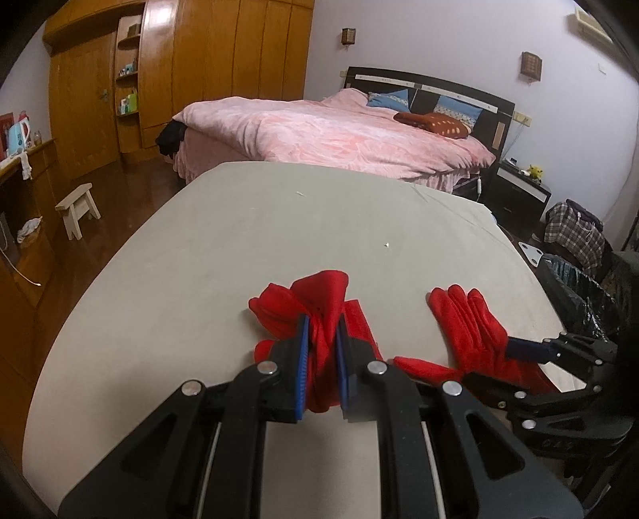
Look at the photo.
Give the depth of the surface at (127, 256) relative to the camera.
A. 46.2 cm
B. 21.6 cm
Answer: B. 21.6 cm
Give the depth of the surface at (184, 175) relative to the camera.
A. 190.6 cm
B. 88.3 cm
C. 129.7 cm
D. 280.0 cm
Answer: C. 129.7 cm
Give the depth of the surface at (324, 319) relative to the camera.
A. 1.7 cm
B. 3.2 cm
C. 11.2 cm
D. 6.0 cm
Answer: C. 11.2 cm
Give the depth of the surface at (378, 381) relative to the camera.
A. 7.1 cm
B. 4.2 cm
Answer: A. 7.1 cm
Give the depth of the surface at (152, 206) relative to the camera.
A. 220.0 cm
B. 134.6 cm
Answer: B. 134.6 cm
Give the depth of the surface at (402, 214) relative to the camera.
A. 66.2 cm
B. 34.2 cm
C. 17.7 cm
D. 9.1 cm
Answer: B. 34.2 cm
